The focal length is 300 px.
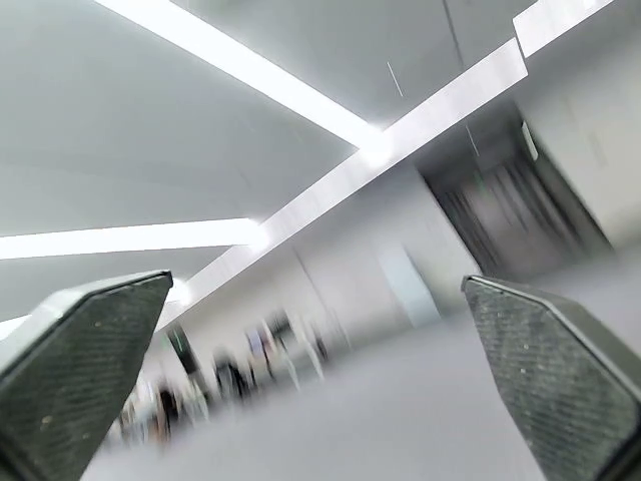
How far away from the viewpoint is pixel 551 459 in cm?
6.2

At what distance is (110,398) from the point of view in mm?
70

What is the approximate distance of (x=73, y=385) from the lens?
0.197 feet

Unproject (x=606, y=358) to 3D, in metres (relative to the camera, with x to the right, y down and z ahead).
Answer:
(0.050, 0.017, 0.052)

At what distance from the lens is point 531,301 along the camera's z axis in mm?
67

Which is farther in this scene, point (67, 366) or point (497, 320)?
point (497, 320)

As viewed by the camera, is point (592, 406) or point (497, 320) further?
point (497, 320)

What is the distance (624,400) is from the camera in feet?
0.16

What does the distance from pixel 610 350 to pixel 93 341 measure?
0.10 m

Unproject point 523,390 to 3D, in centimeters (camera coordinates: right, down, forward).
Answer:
(4.8, 3.1, 7.2)

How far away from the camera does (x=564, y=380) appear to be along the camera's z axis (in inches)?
2.37

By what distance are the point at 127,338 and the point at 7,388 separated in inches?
1.10

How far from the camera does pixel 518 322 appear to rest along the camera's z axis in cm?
7.2

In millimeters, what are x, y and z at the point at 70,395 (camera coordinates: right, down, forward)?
(-49, 27, 60)

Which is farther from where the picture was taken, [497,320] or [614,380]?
[497,320]

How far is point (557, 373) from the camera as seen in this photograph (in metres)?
0.06

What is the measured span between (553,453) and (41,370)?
3.94 inches

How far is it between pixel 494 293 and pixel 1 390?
0.10 meters

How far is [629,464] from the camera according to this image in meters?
0.05

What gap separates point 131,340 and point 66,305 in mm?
20
